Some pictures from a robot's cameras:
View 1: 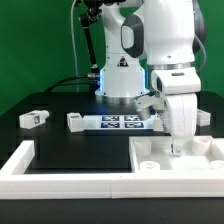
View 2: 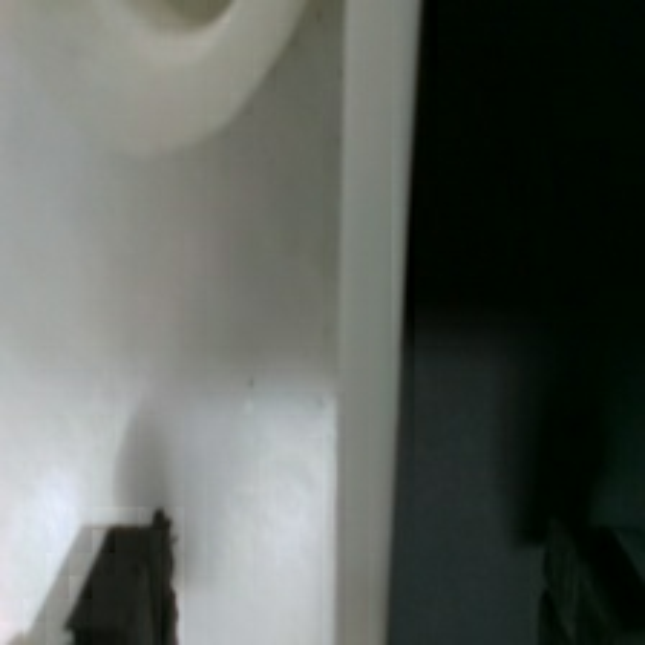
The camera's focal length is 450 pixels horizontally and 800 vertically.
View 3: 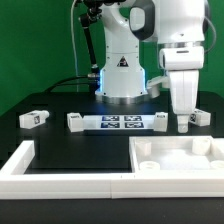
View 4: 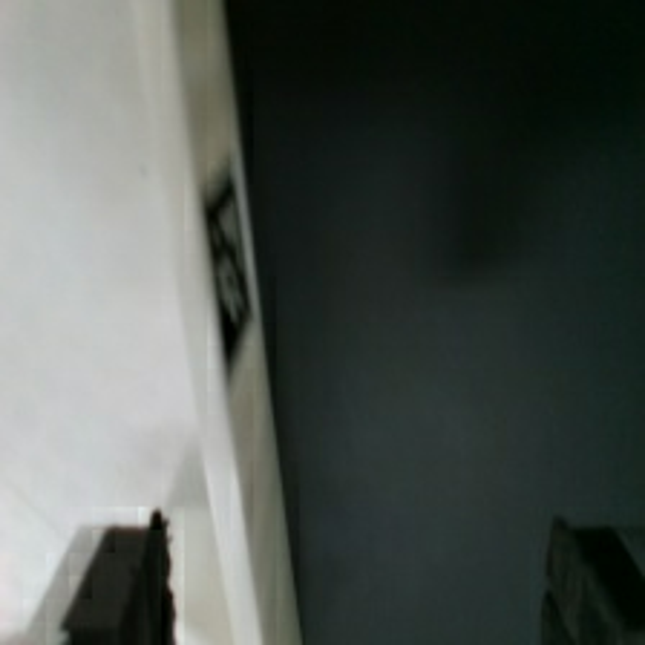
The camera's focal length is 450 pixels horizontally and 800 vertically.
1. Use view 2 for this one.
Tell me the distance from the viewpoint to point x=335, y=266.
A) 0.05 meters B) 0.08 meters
B
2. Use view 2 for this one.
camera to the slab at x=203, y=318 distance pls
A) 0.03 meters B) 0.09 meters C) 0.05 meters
B
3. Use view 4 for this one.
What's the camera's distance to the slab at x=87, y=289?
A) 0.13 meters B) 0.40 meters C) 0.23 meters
A
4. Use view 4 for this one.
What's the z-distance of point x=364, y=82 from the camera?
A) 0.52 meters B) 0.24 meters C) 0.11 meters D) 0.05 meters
C
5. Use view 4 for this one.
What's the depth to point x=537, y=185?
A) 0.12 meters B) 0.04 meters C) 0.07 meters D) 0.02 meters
A
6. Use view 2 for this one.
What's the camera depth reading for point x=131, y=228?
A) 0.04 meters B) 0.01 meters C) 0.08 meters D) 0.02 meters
C
